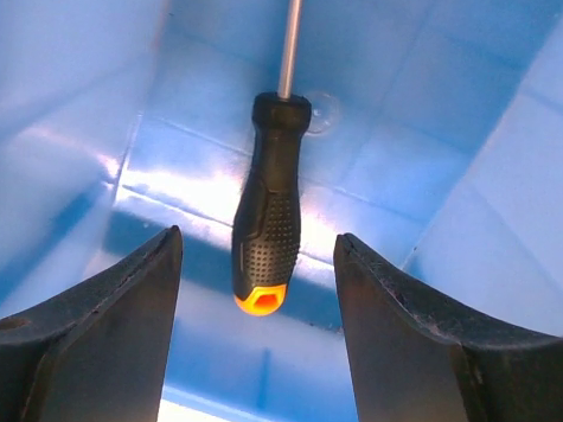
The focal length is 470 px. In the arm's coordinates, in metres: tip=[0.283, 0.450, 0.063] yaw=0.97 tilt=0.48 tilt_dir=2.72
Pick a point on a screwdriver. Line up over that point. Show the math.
Screwdriver: pixel (268, 216)
Where the gripper would land: (263, 212)
Offset right in the picture ≈ 0.002 m
Offset up in the picture ≈ -0.001 m
Picture right, in the arm's axes = (cos(yaw), sin(yaw)) = (cos(0.97), sin(0.97)) = (0.565, 0.825)
Picture up, in the arm's axes = (-sin(yaw), cos(yaw)) = (-0.825, 0.565)
Move = offset right × picture right + offset up × picture up = 0.002 × (0.565, 0.825) + (-0.001) × (-0.825, 0.565) = (0.002, 0.001) m
Goal = tip + move = (0.283, 0.450) + (0.002, 0.001) = (0.285, 0.451) m
Length of the move = √(0.002² + 0.001²) = 0.002 m
Lined up before the move (within 0.02 m)? 0.002 < 0.02, so yes
